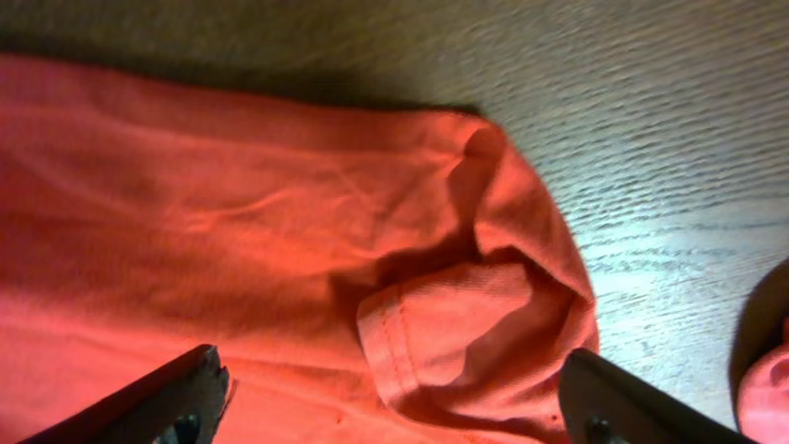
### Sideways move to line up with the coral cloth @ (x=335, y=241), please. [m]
Left by 0.018 m.

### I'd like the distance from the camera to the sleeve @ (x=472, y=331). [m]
0.132 m.

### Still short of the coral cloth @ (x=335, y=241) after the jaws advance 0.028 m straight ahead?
Yes.

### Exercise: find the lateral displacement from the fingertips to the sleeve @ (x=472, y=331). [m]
Right by 0.027 m.

